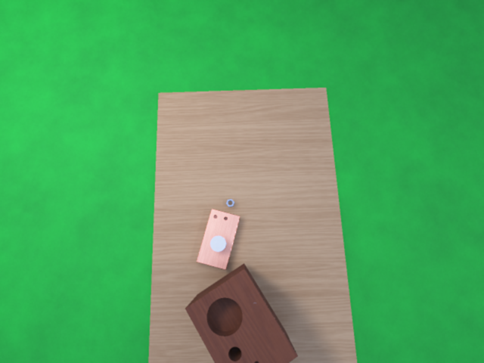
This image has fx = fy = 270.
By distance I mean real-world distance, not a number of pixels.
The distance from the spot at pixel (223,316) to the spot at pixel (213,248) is 8.3 cm.
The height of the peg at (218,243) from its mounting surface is 0.9 cm.
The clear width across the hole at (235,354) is 1.3 cm.
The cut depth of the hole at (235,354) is 2.4 cm.
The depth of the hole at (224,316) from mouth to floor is 1.6 cm.
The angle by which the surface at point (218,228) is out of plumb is 90 degrees.
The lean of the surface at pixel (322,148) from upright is 90 degrees.
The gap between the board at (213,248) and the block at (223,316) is 0.6 cm.
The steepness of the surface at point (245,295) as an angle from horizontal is 0 degrees.
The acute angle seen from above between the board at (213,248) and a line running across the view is 75 degrees.
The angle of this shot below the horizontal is 77 degrees.
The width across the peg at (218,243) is 2.0 cm.
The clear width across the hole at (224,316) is 3.5 cm.
